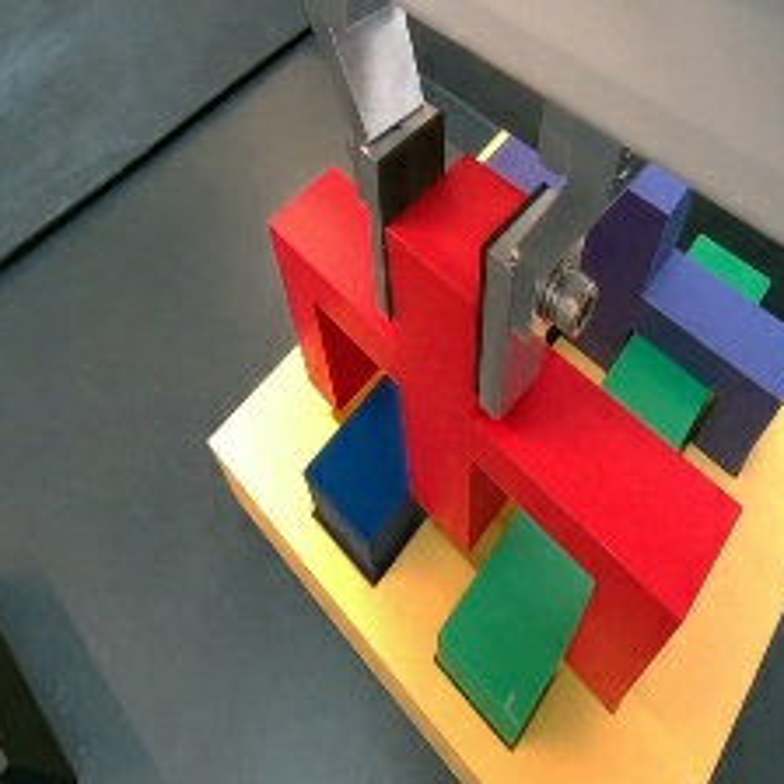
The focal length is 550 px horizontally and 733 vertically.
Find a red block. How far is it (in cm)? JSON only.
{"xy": [635, 516], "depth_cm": 13.8}
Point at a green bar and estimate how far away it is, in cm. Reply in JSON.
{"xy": [505, 642], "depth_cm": 19.2}
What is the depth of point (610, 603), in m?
0.148
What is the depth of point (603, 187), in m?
0.096
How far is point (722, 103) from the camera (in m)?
0.063
